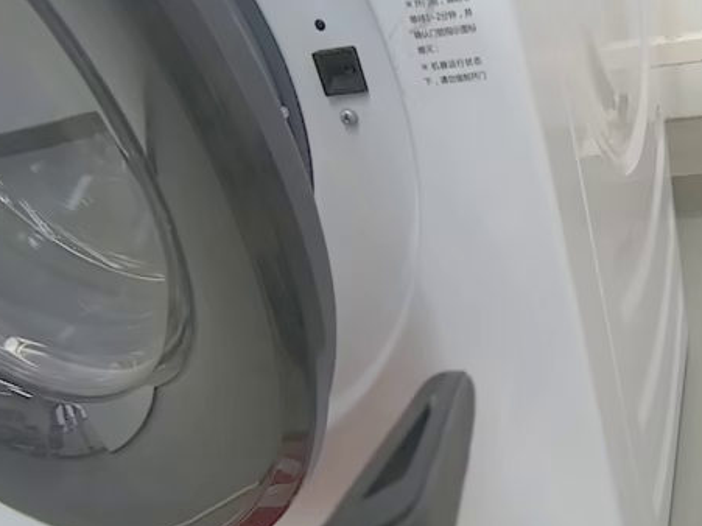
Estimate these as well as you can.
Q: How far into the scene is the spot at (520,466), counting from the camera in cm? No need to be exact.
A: About 46 centimetres.
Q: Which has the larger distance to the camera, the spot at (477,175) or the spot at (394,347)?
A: The spot at (394,347) is more distant.
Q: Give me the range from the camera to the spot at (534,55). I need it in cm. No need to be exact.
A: 35 centimetres.
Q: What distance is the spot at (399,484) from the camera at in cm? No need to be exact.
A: Its depth is about 9 centimetres.
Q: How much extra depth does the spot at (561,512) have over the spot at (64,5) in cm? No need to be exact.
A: 16 centimetres more distance.
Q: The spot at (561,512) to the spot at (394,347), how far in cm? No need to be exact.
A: It comes to 16 centimetres.
